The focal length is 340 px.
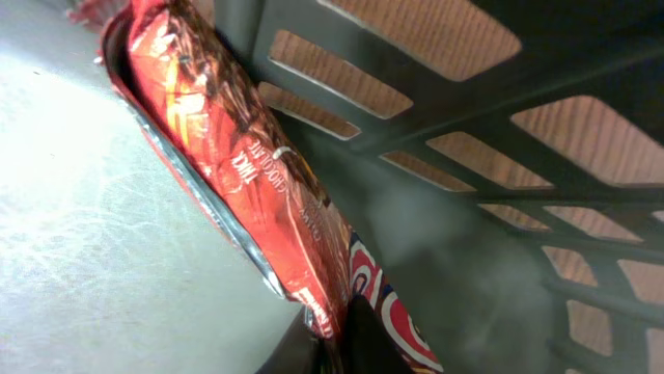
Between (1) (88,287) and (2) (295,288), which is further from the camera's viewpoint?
(1) (88,287)

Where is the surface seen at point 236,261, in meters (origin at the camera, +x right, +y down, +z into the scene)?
(-0.032, 0.024, 0.109)

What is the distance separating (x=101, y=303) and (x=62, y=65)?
0.069 m

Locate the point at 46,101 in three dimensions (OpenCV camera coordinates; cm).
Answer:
(-7.9, -2.4, 9.1)

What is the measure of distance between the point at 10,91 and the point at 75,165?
2.3cm

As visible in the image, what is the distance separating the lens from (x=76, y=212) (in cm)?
9.5

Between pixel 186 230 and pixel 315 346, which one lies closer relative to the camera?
pixel 315 346

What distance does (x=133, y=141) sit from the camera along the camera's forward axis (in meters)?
0.099

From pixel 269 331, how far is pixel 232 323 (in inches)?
0.48

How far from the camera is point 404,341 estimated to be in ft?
0.284

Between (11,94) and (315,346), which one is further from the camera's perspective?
(11,94)

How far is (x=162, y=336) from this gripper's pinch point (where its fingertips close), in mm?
55

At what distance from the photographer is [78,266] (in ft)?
0.317

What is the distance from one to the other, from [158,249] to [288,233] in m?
0.054

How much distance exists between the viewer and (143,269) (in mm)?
102

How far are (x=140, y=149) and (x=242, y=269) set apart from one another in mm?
48

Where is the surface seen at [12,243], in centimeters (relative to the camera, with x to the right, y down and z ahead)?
(-8.8, 1.5, 9.2)

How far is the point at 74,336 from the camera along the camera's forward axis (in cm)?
9.8

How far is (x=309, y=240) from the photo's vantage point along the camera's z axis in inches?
2.96

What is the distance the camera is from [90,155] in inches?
3.76

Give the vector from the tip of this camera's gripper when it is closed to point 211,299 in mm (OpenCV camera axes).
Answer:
(-38, 2, 12)

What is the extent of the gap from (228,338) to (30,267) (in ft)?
0.195

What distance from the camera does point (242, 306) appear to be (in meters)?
0.110
